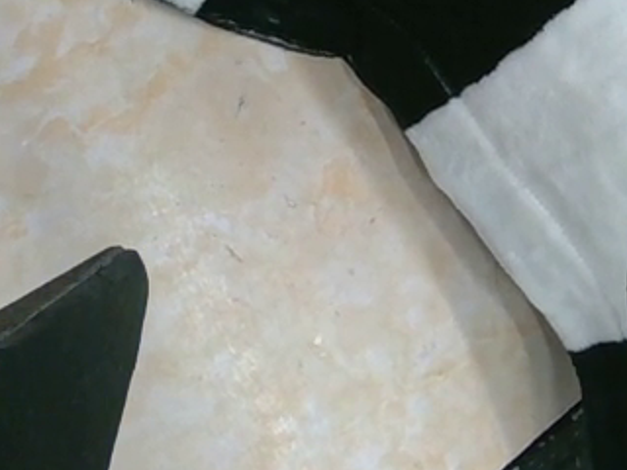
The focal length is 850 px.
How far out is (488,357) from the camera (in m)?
0.461

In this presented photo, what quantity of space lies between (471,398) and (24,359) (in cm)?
37.4

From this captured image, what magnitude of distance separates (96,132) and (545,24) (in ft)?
0.643

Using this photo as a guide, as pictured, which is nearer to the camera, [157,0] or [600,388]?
[157,0]

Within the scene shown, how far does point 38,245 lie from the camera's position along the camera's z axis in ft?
1.153

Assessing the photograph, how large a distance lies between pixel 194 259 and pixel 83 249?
4.9cm

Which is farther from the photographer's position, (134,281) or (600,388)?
(600,388)

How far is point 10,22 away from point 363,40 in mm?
159

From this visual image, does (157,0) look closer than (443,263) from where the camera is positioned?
Yes

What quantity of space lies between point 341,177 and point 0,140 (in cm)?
16.0

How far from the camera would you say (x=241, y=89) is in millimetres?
403

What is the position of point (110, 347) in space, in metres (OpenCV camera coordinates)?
(-0.030, 0.017, 0.134)

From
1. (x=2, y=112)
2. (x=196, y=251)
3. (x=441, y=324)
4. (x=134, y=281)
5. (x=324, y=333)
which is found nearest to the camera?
(x=134, y=281)

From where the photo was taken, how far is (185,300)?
0.379 metres

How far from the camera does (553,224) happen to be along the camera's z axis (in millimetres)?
395

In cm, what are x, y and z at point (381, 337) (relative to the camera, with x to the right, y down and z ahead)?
(3.4, 5.0, 42.7)

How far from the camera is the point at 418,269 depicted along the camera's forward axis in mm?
444

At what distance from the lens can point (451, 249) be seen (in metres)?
0.456

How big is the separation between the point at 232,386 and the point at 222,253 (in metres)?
0.059

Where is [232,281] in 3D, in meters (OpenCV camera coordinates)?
(-0.036, 0.020, 0.392)

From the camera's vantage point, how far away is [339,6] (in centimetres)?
40.0

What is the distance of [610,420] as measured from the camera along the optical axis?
429 millimetres

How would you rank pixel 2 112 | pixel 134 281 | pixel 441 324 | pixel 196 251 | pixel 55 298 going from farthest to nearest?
1. pixel 441 324
2. pixel 196 251
3. pixel 2 112
4. pixel 134 281
5. pixel 55 298
